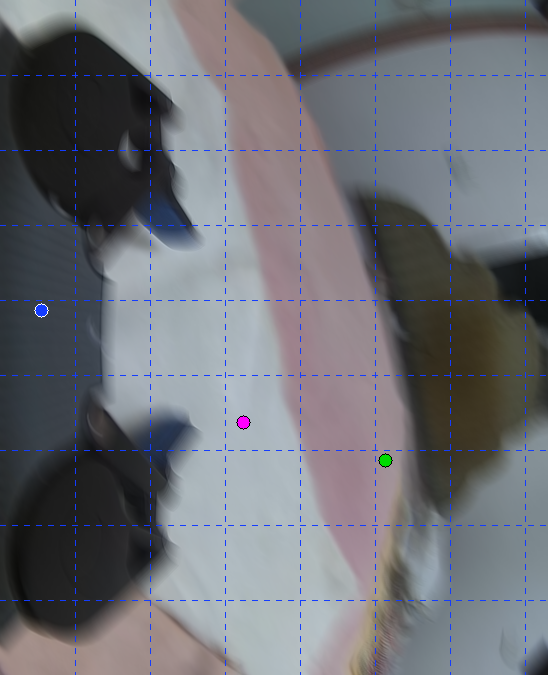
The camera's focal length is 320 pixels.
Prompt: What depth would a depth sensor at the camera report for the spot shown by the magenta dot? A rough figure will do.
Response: Depth: 194 mm.

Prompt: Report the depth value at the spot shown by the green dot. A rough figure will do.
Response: I'd say 538 mm.

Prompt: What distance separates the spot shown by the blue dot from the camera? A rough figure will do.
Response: About 45 mm.

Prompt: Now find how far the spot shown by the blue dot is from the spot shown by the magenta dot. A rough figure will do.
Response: That's roughly 162 mm.

